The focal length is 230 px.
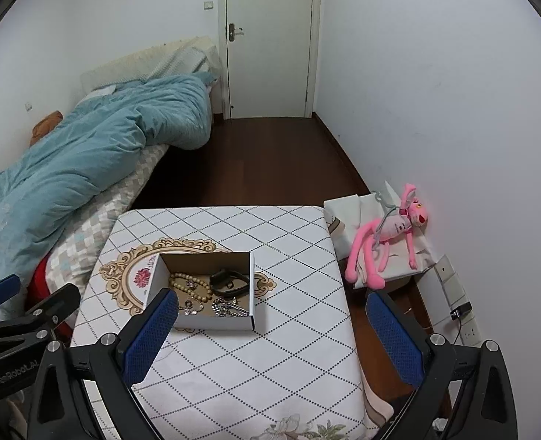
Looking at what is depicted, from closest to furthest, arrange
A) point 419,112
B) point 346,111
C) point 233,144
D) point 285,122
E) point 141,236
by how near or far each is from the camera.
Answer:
point 141,236, point 419,112, point 346,111, point 233,144, point 285,122

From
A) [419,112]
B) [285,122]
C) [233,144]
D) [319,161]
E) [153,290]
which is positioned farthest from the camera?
[285,122]

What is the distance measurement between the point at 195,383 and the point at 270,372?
12.4 cm

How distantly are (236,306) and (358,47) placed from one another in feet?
4.862

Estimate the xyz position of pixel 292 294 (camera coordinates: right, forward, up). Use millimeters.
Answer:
(40, 408, -139)

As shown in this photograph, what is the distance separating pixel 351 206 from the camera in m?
0.924

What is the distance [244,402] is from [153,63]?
242.1 cm

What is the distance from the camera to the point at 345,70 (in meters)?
1.279

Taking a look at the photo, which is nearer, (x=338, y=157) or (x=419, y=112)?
(x=419, y=112)

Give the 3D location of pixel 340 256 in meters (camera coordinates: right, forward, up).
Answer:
(0.258, 0.810, -0.136)

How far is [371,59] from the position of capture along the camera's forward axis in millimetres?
920

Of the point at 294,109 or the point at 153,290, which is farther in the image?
the point at 294,109

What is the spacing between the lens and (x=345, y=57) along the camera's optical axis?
1.225 m

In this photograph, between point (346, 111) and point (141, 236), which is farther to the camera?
point (346, 111)

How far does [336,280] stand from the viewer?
427mm

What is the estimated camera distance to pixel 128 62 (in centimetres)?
147.3

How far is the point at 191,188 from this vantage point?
136.1cm

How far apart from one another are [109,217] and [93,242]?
0.322 ft

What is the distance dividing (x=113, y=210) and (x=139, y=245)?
0.634 ft

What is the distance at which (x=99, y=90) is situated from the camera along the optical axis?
1.523m

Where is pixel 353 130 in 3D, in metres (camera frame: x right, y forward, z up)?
(0.548, 1.345, 0.592)

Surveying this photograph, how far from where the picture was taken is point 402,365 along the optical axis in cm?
6.4

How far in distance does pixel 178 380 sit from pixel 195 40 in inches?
90.33
